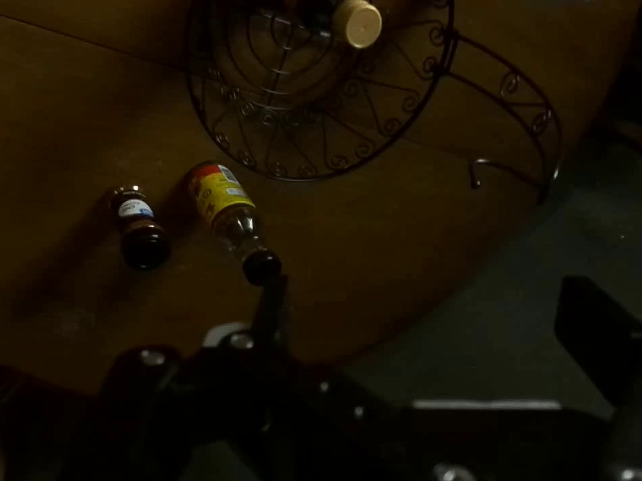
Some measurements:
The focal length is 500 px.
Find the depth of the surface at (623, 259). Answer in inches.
45

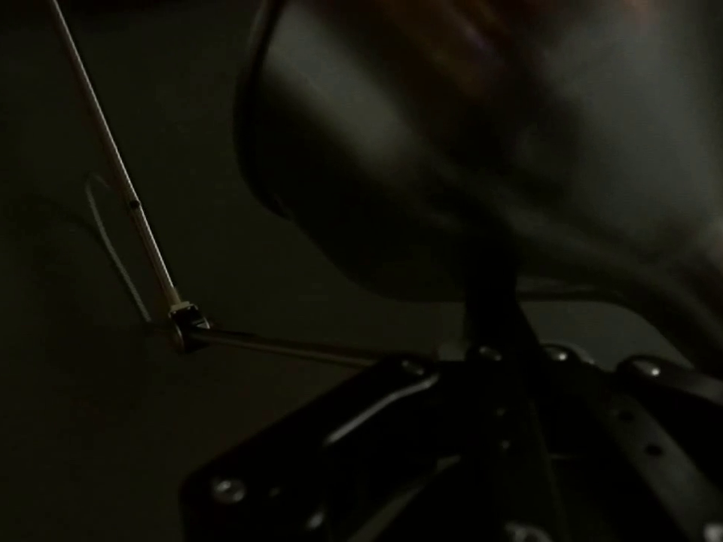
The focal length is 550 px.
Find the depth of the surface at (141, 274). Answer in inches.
32

